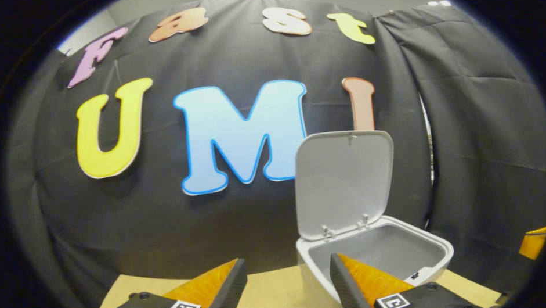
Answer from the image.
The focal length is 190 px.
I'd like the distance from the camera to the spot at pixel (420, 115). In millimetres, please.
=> 712
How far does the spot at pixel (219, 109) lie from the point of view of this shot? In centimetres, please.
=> 52.0
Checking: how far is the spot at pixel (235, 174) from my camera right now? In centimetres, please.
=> 53.6
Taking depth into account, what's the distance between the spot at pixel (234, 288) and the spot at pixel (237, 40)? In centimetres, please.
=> 74.8
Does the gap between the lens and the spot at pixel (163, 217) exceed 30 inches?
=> nope
